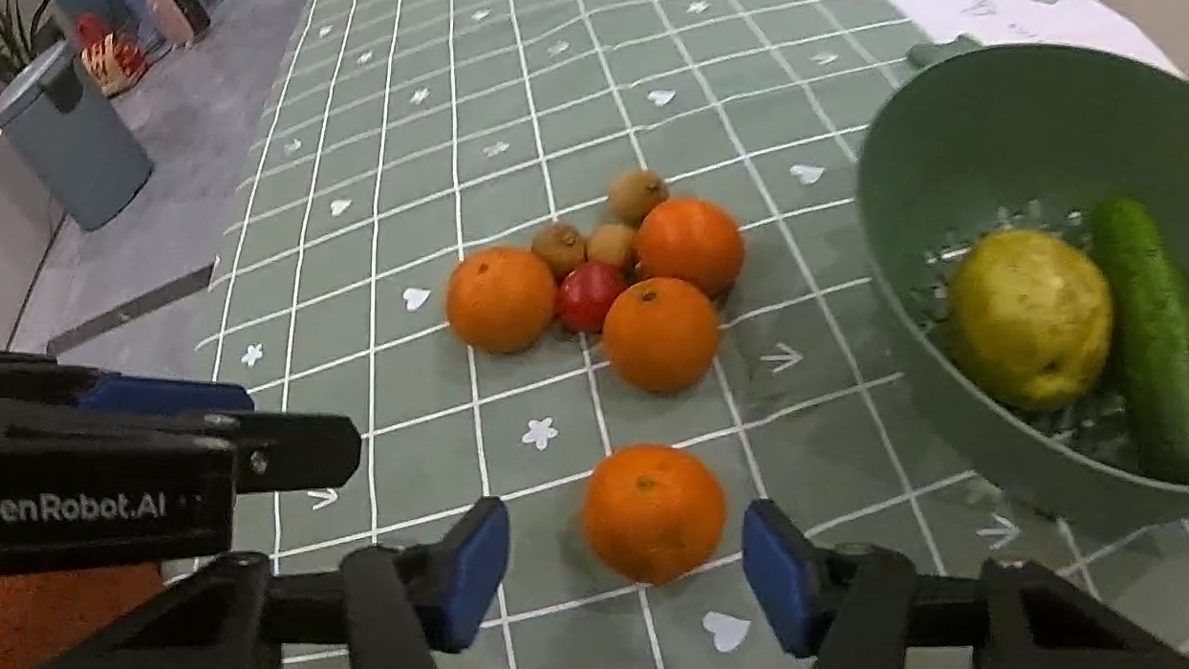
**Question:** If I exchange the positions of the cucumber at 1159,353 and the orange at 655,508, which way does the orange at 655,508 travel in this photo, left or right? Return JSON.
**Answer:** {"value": "right"}

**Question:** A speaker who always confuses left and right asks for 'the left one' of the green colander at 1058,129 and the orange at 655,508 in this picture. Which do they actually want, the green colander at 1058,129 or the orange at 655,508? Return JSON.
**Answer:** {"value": "the green colander"}

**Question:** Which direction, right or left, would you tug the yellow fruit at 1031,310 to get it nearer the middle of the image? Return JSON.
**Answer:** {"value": "left"}

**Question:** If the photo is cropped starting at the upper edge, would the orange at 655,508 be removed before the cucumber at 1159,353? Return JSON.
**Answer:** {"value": "no"}

